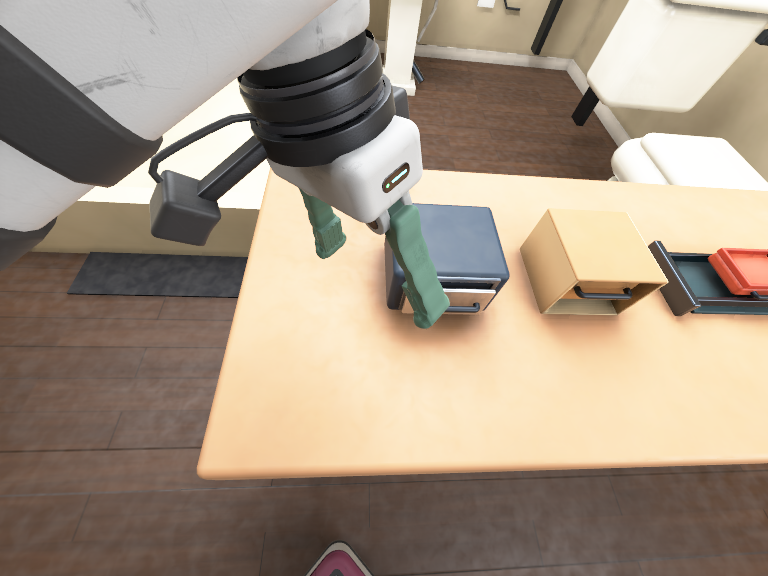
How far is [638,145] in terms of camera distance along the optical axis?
4.049ft

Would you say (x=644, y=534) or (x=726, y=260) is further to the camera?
(x=644, y=534)

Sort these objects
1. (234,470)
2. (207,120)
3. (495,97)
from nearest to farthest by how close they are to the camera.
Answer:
1. (234,470)
2. (207,120)
3. (495,97)

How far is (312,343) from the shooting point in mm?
401

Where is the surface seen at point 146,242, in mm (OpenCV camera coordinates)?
(-953, -183, 1284)

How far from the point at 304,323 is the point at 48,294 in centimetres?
142.6

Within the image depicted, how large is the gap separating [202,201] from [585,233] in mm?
446

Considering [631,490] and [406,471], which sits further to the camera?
[631,490]

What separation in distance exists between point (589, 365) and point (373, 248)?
336mm

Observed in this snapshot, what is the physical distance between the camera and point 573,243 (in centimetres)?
41.1

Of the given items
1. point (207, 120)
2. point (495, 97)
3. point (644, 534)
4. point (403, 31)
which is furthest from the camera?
point (495, 97)

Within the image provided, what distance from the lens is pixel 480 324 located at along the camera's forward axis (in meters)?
0.44

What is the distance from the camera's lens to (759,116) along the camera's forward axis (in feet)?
4.63

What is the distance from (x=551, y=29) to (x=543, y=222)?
117.07 inches

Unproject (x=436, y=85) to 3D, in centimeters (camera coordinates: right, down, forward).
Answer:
(38.7, -149.4, 236.0)

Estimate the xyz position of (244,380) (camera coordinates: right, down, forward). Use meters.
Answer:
(-0.161, 0.107, 0.369)

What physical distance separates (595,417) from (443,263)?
262mm

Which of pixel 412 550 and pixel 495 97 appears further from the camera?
pixel 495 97

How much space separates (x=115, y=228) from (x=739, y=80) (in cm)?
278.7

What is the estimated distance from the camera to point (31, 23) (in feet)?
0.16

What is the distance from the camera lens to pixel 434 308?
0.22 meters

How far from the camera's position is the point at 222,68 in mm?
63

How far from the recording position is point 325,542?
0.91 m
